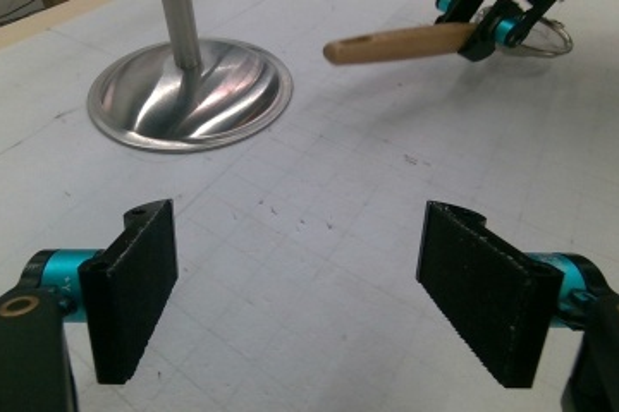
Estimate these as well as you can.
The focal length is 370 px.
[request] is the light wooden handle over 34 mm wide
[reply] no
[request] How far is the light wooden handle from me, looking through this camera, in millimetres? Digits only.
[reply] 249
